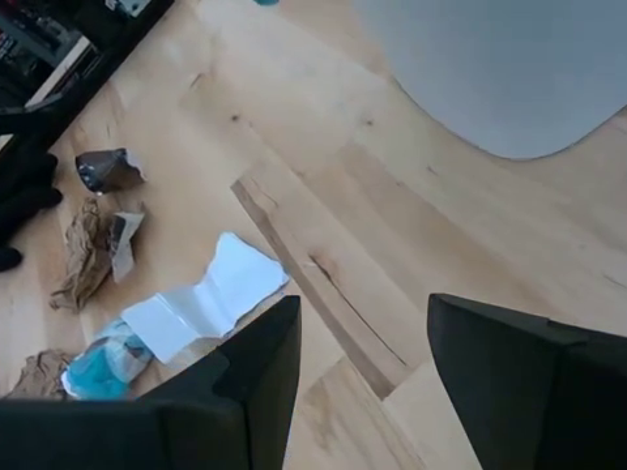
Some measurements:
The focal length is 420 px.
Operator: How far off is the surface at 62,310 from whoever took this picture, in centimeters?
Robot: 38.9cm or so.
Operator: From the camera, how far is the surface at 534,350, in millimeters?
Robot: The camera is 66mm from the surface at 534,350.
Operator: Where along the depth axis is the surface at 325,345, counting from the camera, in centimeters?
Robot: Close to 23.2cm.
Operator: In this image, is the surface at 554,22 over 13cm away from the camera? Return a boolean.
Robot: True
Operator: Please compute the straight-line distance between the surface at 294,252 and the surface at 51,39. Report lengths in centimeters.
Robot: Roughly 262.5cm in a straight line.
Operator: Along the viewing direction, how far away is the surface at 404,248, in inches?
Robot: Somewhere near 9.0in.
